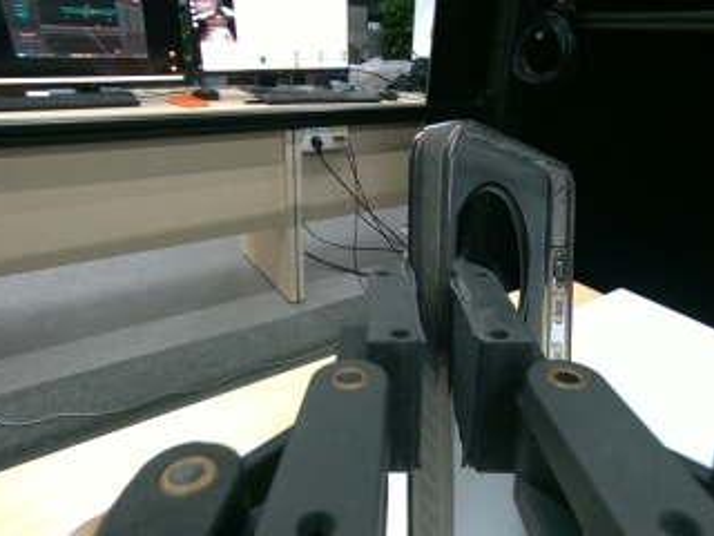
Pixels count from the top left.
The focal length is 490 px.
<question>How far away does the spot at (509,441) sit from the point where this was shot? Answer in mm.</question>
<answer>81 mm</answer>
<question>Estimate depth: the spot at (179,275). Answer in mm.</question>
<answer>2149 mm</answer>
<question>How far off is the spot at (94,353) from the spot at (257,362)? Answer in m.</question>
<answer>0.54 m</answer>
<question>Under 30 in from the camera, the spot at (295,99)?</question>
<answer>no</answer>
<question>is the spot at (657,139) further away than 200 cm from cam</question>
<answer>no</answer>
